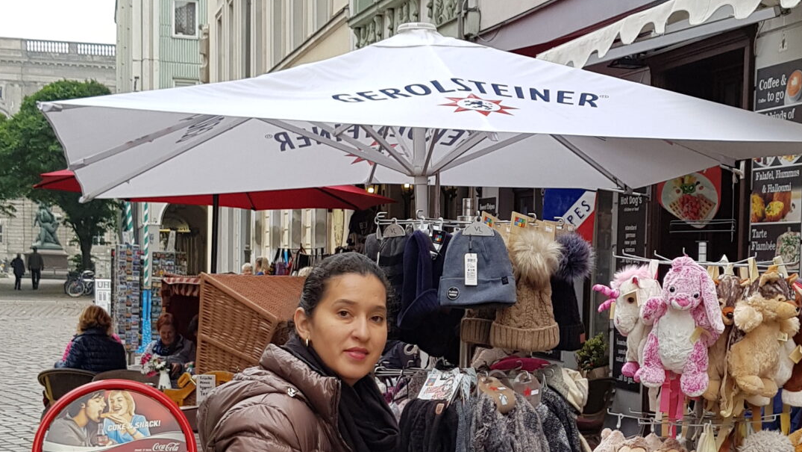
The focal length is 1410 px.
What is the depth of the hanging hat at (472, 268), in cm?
455.5
